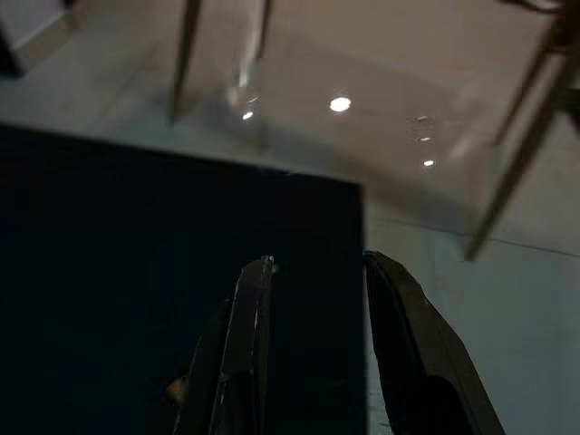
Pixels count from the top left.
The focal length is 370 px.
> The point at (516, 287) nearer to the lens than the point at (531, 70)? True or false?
true
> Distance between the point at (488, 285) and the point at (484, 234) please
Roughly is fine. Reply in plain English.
Close to 136 millimeters.
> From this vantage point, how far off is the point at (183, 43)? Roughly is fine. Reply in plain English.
Roughly 982 millimeters from the viewpoint.
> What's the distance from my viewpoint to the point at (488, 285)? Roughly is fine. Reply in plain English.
Estimated at 957 millimeters.
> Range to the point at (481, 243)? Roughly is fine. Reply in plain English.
958 millimeters.
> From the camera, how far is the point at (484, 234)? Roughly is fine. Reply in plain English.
Maybe 941 millimeters.
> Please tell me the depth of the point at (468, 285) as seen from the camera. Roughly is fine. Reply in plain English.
Around 949 millimeters.
